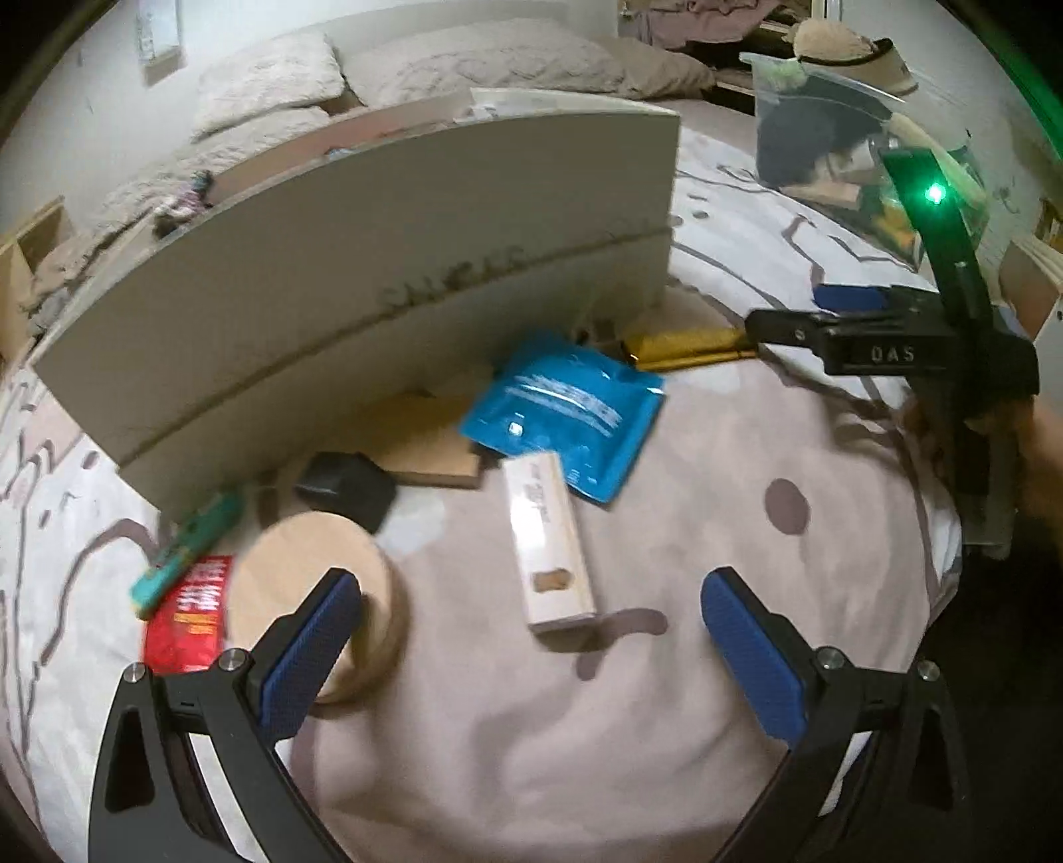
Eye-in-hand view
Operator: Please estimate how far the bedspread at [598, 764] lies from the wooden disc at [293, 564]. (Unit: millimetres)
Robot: 117 mm
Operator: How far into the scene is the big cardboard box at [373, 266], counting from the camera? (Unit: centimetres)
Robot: 13.1 cm
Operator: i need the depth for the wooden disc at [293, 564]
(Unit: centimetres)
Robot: 11.9 cm
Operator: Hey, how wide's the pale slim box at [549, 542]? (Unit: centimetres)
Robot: 1.9 cm
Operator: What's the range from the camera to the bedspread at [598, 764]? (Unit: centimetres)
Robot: 9.2 cm
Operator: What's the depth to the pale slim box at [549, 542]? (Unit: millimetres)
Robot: 117 mm
